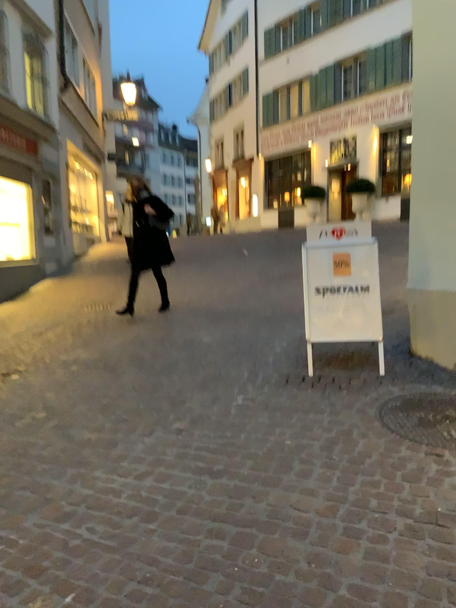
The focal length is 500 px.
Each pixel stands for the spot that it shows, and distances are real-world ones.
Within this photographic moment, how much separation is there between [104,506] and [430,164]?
3.15 m

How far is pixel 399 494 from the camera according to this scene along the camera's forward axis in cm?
212

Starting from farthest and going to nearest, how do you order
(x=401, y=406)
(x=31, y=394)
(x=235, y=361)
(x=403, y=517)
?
(x=235, y=361) → (x=31, y=394) → (x=401, y=406) → (x=403, y=517)

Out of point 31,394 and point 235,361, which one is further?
point 235,361

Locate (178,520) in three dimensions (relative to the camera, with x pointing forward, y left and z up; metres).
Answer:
(2.06, 0.20, -0.91)

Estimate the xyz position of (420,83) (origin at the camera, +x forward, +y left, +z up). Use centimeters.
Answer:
(363, -139, 154)

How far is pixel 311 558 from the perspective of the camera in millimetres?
1779

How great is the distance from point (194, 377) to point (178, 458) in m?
1.22

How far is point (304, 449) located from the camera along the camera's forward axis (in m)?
2.57

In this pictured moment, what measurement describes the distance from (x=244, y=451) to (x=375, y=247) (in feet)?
6.27

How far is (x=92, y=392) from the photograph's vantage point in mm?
3662

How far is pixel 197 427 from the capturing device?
116 inches

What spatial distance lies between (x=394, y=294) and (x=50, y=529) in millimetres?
2919

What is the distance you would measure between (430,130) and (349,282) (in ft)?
4.10

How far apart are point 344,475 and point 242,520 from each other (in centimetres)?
55

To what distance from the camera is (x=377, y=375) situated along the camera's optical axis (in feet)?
11.6

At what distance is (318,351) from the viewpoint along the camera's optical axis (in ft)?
12.8

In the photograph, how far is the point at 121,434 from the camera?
9.59 ft

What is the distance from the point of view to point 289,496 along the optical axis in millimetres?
2158

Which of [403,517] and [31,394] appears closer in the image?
[403,517]

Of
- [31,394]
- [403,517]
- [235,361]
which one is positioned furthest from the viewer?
[235,361]

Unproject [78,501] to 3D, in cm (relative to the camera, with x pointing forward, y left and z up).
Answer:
(226, 67, -92)
